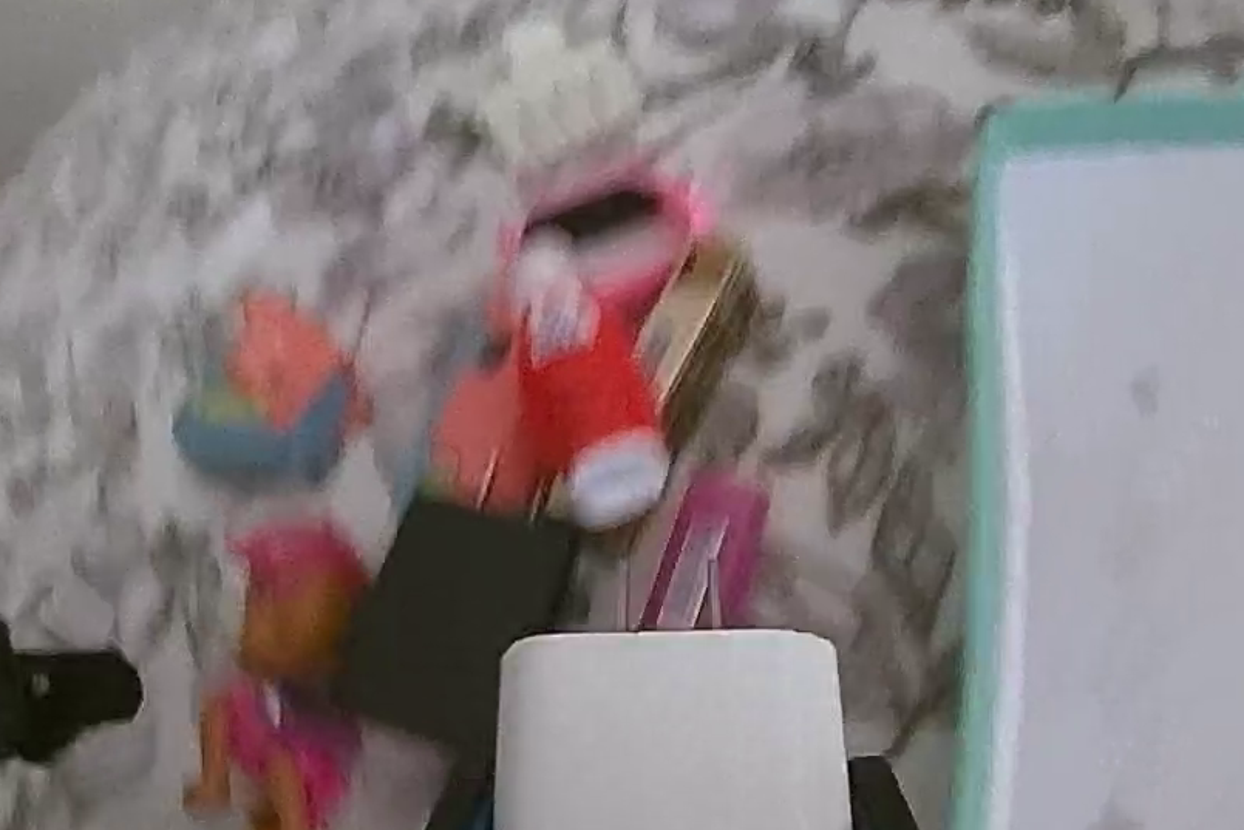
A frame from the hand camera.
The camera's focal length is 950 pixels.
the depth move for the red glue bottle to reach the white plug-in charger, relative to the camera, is closer
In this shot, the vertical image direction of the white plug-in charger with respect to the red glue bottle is down.
